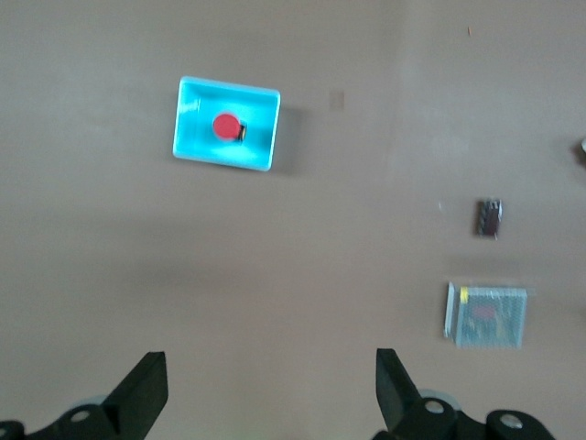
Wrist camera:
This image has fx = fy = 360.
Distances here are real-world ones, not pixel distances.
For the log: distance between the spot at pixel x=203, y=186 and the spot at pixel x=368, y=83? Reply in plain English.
The 3D distance between the spot at pixel x=203, y=186 and the spot at pixel x=368, y=83 comes to 313 mm.
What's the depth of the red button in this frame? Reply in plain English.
Looking through the camera, the red button is about 497 mm away.
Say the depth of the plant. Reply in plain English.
There isn't a plant in this view.
